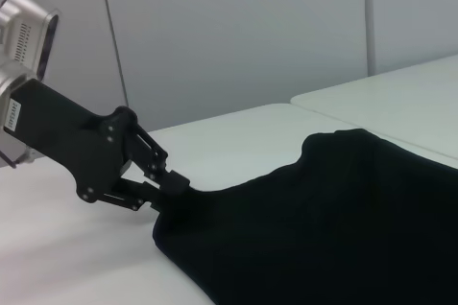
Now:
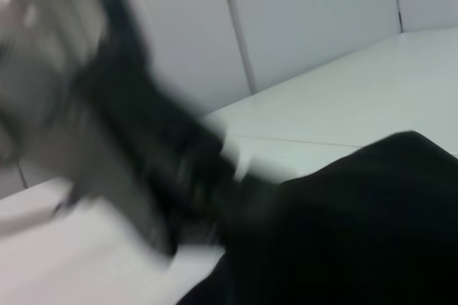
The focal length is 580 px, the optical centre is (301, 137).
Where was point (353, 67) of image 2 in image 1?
out of view
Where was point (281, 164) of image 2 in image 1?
hidden
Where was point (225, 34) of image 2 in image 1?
[353, 8]
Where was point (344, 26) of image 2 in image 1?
out of view
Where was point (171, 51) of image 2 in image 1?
[294, 19]
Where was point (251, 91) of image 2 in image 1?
[368, 73]
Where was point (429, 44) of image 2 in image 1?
out of view
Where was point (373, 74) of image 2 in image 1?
out of view
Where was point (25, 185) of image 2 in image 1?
hidden
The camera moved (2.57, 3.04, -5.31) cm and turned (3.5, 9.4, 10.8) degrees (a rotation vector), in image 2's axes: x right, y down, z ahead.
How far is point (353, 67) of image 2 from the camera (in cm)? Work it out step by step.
In image 1: out of view, so can't triangulate
Estimated depth ~ 102.5 cm
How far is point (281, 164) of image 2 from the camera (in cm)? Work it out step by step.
In image 1: hidden, so can't triangulate
Estimated depth ~ 61.6 cm
